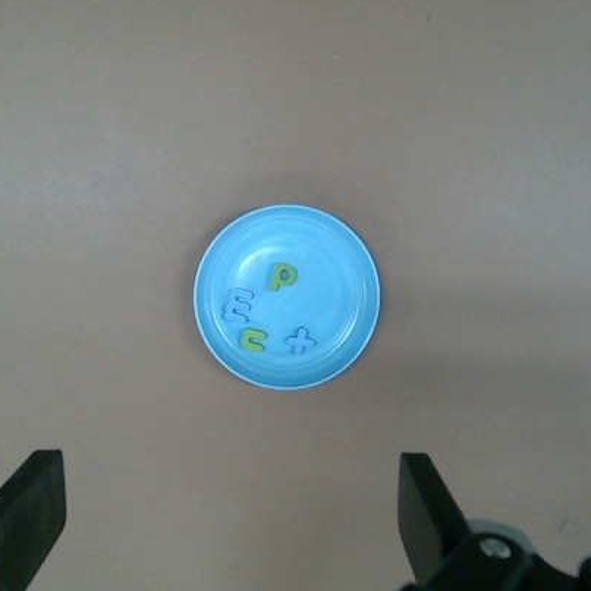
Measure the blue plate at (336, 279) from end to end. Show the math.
Real size: about 20.2 cm
Opposite edges: (192, 297), (380, 297)
Size in pixels = 380 - 192 = 188 px
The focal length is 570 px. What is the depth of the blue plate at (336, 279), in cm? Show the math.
Distance from the camera = focal length * real size / size in pixels = 570 * 20.2 / 188 = 61.2 cm
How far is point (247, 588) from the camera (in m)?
0.656
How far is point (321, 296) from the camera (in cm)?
63.1
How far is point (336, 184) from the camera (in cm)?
63.0
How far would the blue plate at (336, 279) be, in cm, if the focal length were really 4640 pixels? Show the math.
Distance from the camera = focal length * real size / size in pixels = 4640 * 20.2 / 188 = 498.6 cm
